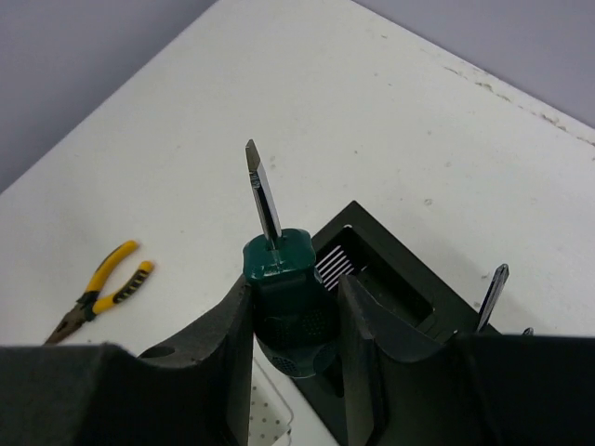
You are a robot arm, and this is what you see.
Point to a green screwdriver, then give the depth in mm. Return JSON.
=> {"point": [284, 279], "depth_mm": 122}
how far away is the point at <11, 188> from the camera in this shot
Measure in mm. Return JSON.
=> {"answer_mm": 543}
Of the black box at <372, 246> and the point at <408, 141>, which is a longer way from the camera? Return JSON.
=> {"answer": "point at <408, 141>"}
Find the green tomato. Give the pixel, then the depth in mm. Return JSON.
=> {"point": null, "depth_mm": null}
